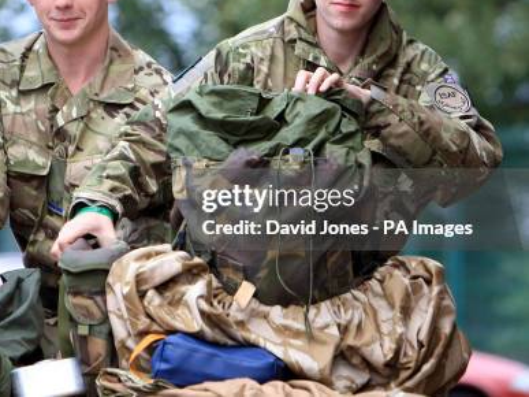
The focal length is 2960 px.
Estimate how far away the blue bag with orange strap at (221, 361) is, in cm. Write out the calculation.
Endpoints: (150, 372), (290, 372)
Physical size ≈ 35.6 cm
Size in the image = 290 − 150 = 140 px
Distance = focal length × physical size / size in the image = 2960 × 35.6 / 140 = 752.7 cm
